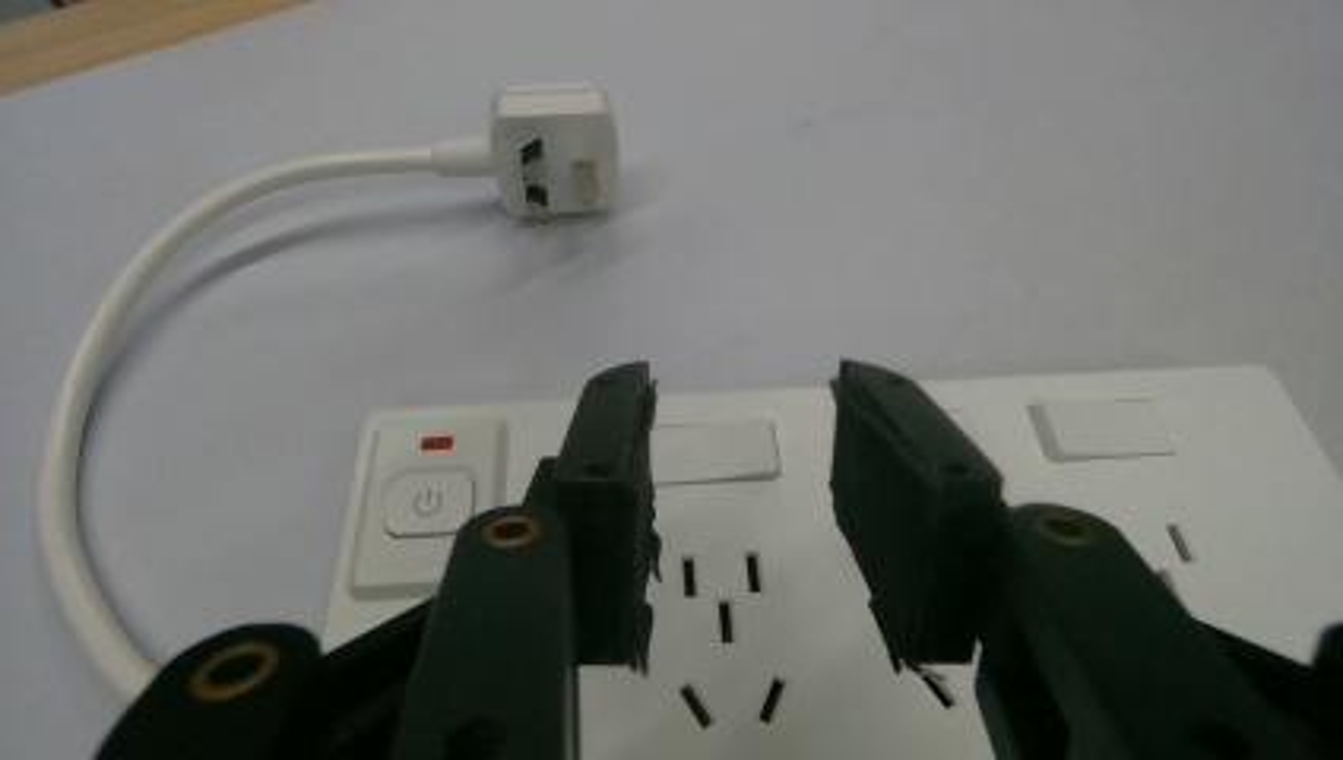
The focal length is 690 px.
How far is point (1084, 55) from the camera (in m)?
0.270
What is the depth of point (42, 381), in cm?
18.8
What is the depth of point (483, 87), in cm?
25.8
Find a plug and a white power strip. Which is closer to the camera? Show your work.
Plug: pixel (552, 121), depth ≈ 19.4 cm
White power strip: pixel (1176, 451), depth ≈ 15.2 cm
Comparison: 15.2 < 19.4
Closer: white power strip
